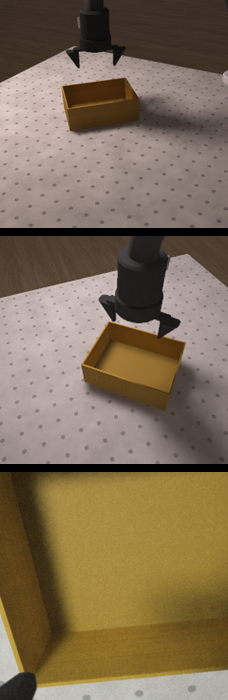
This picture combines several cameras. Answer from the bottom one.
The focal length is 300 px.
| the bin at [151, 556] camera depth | 0.22 m |
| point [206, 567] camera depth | 0.22 m |
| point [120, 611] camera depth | 0.24 m |
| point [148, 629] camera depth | 0.24 m |
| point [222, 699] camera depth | 0.27 m |
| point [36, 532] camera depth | 0.22 m |
